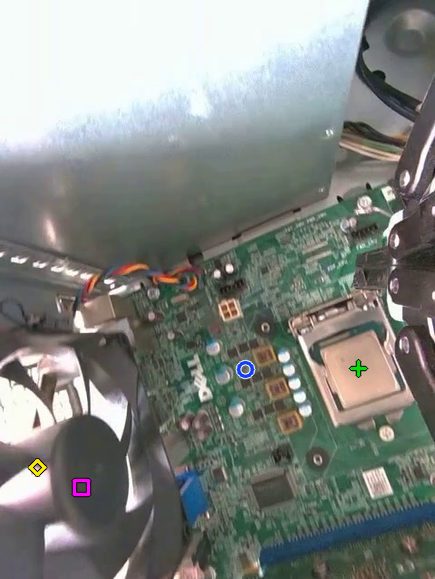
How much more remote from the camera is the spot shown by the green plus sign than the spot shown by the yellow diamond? 8.4 centimetres
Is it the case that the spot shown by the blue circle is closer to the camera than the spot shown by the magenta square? no
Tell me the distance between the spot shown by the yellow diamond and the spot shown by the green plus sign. 14.9 centimetres
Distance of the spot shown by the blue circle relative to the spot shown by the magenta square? 11.4 centimetres
